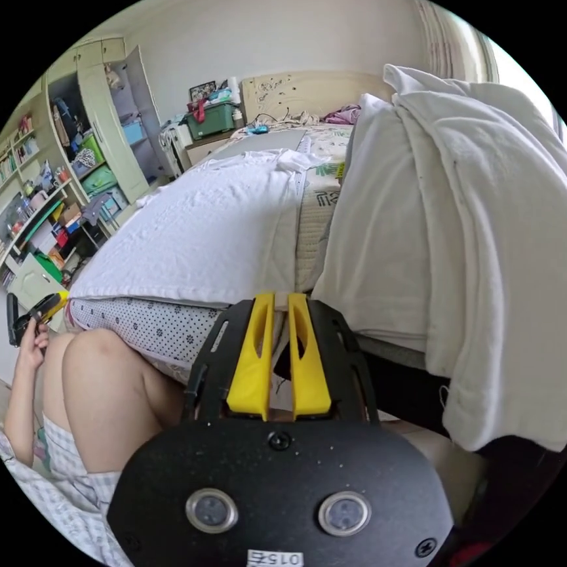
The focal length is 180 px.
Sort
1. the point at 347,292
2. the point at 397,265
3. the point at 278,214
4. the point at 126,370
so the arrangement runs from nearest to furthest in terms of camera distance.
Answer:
the point at 397,265, the point at 347,292, the point at 126,370, the point at 278,214

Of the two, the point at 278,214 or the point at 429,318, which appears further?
the point at 278,214

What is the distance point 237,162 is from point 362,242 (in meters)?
0.821

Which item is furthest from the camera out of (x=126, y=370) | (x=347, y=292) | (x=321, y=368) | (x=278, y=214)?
(x=278, y=214)

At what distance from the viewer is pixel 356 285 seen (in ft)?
0.483

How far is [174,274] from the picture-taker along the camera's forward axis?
31.5 cm

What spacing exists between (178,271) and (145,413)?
27.7 cm

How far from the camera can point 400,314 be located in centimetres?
11.4

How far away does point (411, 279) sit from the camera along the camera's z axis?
112 mm

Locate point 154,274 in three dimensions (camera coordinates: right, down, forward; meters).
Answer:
(-0.264, -0.022, 0.323)

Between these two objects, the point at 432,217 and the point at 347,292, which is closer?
the point at 432,217

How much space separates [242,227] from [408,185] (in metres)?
0.321

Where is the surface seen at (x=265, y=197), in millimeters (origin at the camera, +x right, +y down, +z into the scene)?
(-46, -226, 456)

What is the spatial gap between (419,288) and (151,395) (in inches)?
17.34

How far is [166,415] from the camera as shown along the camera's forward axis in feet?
0.884

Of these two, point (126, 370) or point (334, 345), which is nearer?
point (334, 345)

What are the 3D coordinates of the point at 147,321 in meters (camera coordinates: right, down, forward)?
(-0.242, 0.063, 0.270)

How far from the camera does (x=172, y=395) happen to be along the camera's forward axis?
0.310 m

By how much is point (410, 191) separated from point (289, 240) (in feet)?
0.783

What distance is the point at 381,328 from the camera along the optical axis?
0.405ft

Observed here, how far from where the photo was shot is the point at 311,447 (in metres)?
0.038

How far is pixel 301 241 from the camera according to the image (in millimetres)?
349

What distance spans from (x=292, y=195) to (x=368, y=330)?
41.7cm
